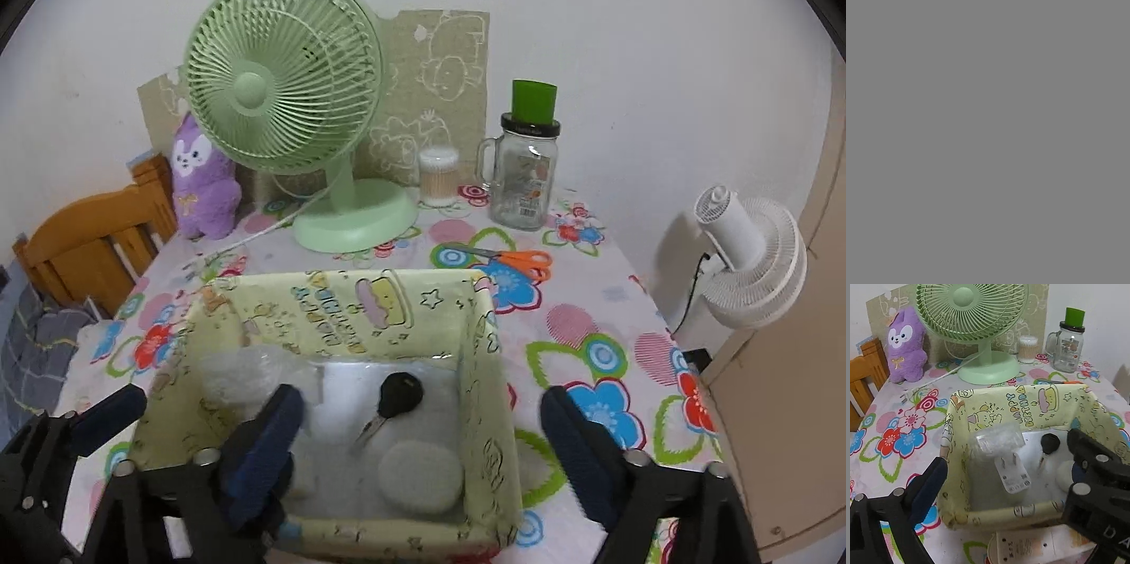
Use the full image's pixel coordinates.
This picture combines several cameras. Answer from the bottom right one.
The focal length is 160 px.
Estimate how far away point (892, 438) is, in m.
0.254
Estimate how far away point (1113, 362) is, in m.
0.610
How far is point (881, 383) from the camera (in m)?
0.429
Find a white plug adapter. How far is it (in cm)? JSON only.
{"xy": [1014, 473], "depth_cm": 15.7}
